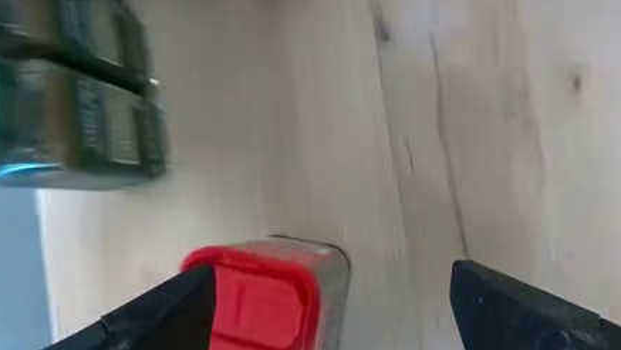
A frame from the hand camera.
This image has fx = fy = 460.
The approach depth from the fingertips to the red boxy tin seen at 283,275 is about 22 millimetres.
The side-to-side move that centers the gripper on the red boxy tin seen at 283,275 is 13 millimetres to the left.
